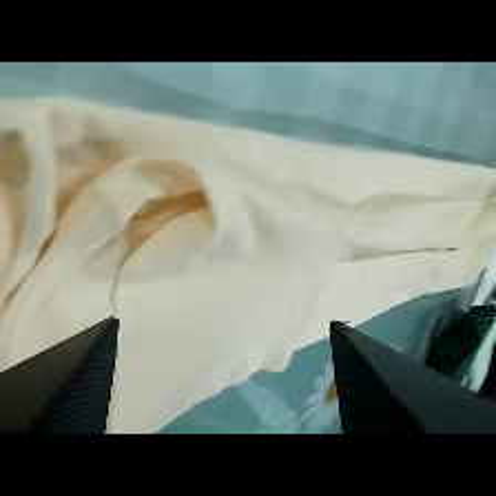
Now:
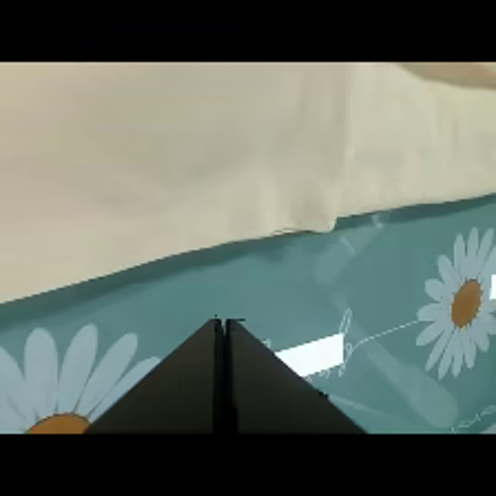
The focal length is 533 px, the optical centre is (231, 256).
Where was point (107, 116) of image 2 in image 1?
[156, 317]
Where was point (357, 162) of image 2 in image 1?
[293, 313]
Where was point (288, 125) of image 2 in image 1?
[260, 298]
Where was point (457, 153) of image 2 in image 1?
[351, 295]
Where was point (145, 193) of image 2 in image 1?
[164, 363]
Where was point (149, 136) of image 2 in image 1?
[177, 324]
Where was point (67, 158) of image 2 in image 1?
[124, 350]
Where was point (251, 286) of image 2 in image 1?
[209, 409]
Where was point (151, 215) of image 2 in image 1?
[164, 376]
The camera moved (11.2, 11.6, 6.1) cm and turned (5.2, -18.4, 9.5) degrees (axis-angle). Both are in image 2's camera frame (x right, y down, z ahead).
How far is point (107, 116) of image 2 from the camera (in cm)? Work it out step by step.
Same point in image 1: (156, 317)
Lens distortion: small
Without the rotation = (156, 317) rotated by (-5.2, 18.4, -9.5) degrees = (344, 365)
Shift in y = 365 - 116 = 249 px
Pixels from centre = 365 - 256 = 109 px
Depth = (focal length * move down - pixels from centre * move ahead) / shift = (533 * 11.6 - 109 * 6.1) / 249 = (6182.8 - 664.9) / 249 = 5517.9 / 249 = 22.2 cm
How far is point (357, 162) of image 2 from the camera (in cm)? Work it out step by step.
Same point in image 1: (293, 313)
Lens distortion: small
Without the rotation = (293, 313) rotated by (-5.2, 18.4, -9.5) degrees = (496, 343)
Shift in y = 343 - 162 = 181 px
Pixels from centre = 343 - 256 = 87 px
Depth = (focal length * move down - pixels from centre * move ahead) / shift = (533 * 11.6 - 87 * 6.1) / 181 = (6182.8 - 530.7) / 181 = 5652.1 / 181 = 31.2 cm
